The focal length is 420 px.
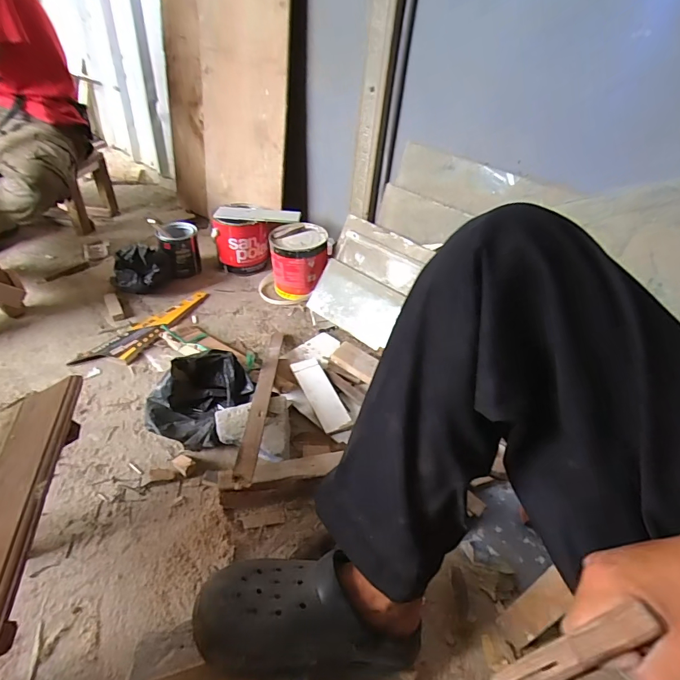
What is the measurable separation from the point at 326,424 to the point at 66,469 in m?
0.449

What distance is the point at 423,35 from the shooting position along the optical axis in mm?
835

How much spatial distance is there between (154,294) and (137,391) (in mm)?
338

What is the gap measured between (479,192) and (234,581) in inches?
31.38

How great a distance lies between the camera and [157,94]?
146.4 cm

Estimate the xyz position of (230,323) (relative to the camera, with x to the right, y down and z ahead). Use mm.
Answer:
(-271, -41, 1038)

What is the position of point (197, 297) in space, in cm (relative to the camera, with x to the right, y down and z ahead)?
(-37.1, -11.1, 109.0)

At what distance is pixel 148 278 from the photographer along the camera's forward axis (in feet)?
3.433

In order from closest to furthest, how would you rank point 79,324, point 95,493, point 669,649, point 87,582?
point 669,649 → point 87,582 → point 95,493 → point 79,324

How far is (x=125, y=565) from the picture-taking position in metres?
0.603

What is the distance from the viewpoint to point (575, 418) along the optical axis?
338mm

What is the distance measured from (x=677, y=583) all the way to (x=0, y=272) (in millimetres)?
1223

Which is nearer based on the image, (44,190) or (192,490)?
(192,490)

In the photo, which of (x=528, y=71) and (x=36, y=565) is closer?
(x=36, y=565)

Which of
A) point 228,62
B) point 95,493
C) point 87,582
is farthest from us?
point 228,62

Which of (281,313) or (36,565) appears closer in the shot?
(36,565)

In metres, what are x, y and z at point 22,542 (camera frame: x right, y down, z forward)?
(-0.279, 0.178, 0.369)

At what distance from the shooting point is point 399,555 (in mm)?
430

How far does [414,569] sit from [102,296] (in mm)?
1021

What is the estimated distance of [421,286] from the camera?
0.373 metres

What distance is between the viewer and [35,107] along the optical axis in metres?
1.166

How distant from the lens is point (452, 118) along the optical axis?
1084 mm

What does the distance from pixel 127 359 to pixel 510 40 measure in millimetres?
1059
